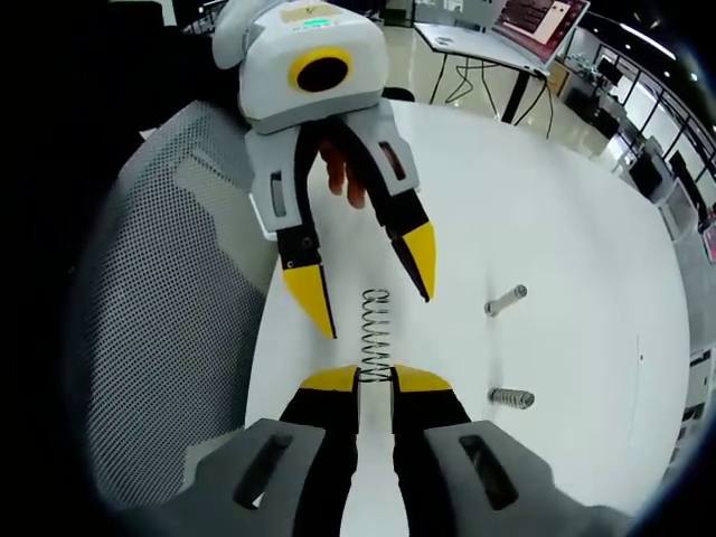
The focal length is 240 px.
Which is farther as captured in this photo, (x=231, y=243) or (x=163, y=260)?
(x=231, y=243)

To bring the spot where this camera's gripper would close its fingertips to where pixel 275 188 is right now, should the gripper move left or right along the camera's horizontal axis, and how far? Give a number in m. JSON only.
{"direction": "left", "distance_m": 0.055}

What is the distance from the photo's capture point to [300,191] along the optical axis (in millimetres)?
126

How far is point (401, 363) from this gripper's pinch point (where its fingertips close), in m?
0.08

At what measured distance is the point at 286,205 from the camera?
121 mm

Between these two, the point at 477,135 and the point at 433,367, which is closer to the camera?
the point at 433,367

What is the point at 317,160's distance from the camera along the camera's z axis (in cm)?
30.5

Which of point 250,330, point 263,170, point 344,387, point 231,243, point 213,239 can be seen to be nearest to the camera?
point 344,387

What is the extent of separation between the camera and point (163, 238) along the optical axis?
0.14 metres

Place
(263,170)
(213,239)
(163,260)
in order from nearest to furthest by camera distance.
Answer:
(263,170) < (163,260) < (213,239)

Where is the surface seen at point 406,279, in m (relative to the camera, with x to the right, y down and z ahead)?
(0.038, 0.014, 0.230)

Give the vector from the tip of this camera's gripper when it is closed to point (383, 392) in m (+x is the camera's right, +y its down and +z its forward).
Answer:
(0.009, 0.048, 0.059)

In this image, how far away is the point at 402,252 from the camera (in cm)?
14.1

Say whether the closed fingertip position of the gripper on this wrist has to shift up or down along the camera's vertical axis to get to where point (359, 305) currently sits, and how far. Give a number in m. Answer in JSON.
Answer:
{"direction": "up", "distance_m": 0.024}

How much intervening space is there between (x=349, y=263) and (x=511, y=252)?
0.19m

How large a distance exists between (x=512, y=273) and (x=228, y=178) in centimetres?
32.4

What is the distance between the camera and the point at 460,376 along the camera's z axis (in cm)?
18.8

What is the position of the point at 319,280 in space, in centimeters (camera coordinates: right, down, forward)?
(-2.6, 0.8, 12.7)

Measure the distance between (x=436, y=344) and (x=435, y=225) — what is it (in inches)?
5.12

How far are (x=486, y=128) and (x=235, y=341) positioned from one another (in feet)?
1.72

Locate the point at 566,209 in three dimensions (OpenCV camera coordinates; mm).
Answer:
(327, -91, 281)

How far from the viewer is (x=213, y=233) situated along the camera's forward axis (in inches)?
7.58

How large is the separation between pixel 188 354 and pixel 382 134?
0.24m

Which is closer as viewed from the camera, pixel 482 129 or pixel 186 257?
pixel 186 257

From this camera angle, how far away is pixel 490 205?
0.899ft

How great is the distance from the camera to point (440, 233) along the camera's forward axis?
0.832 feet

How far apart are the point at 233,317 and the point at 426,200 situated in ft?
0.84
